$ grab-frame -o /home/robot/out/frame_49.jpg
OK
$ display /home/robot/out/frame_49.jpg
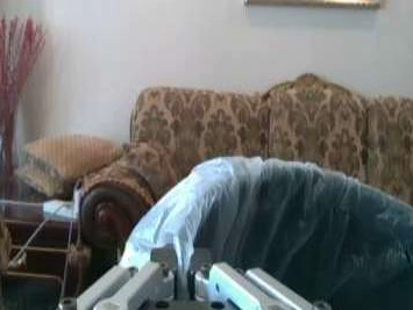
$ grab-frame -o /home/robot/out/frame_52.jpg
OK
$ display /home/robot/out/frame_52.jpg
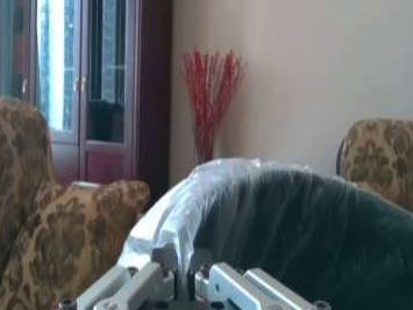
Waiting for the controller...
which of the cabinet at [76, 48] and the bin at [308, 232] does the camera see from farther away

cabinet

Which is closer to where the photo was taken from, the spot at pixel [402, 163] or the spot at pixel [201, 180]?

spot at pixel [201, 180]

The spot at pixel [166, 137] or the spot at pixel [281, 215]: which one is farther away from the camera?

spot at pixel [166, 137]

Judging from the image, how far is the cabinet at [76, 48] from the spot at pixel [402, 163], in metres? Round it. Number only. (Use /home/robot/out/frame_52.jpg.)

2.0

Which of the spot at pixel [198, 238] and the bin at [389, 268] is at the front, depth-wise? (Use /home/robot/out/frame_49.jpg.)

spot at pixel [198, 238]

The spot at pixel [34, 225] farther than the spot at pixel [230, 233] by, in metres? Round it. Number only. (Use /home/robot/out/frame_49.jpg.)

1.3

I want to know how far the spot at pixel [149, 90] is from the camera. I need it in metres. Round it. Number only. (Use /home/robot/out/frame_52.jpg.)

2.4

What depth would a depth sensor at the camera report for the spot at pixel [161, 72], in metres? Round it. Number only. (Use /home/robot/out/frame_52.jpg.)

2.5

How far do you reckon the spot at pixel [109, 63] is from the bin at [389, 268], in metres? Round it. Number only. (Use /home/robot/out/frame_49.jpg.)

2.2

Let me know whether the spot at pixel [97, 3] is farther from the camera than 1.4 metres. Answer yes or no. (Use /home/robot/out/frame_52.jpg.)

yes

